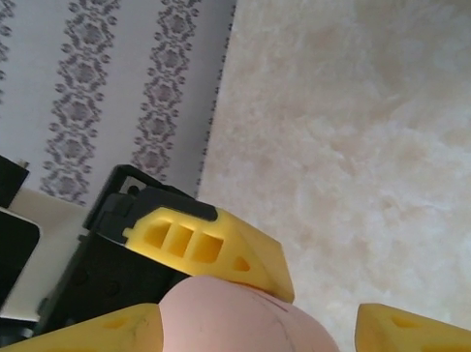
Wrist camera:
(1) You're looking through the wrist camera. How would you move to aim straight at the pink dome located at (247, 348) (cm)? Answer in a sentence.
Solution: Centering the claw on the pink dome located at (247, 348) means moving it 0.3 cm to the left and 0.9 cm down.
